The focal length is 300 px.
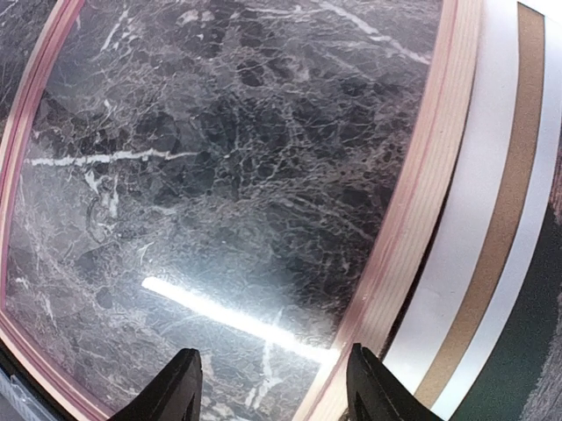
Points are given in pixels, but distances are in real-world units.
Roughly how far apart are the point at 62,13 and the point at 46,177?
0.16m

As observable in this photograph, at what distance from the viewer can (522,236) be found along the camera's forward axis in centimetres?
11.6

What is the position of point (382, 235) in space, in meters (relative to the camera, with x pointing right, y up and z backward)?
(0.053, -0.012, -0.140)

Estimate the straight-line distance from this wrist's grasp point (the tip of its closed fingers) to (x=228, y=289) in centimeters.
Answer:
7.0

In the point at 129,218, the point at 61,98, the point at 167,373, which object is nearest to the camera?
the point at 167,373

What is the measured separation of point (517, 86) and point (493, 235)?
3.26 inches

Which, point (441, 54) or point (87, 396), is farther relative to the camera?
point (87, 396)

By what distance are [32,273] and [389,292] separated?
27.9cm

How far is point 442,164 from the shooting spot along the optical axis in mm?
128

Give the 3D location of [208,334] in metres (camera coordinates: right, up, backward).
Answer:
(-0.037, -0.071, -0.162)

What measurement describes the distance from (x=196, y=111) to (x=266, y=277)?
0.10 m

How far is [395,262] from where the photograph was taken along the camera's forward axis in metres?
0.13

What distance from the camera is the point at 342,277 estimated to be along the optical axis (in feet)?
0.47

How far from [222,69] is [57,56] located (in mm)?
183

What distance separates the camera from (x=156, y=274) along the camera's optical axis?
169 mm

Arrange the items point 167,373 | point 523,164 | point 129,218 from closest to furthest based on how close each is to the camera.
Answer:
1. point 167,373
2. point 523,164
3. point 129,218

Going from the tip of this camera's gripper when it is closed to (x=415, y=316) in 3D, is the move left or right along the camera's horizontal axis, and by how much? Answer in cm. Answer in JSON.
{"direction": "right", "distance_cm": 7.0}

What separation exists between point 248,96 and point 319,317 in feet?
0.41

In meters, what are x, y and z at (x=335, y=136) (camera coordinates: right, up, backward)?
(0.032, 0.038, -0.146)

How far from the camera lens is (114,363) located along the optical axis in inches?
7.08

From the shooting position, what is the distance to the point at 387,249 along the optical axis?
13.6 centimetres

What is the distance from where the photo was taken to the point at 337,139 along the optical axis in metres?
0.14

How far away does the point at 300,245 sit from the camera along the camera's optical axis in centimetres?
15.0

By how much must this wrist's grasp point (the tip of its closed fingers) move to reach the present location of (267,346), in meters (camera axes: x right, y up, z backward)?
(-0.003, -0.022, -0.060)

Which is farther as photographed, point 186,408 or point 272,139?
point 272,139

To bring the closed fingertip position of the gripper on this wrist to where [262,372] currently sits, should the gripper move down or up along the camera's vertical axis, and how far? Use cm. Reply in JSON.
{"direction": "down", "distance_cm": 3.9}
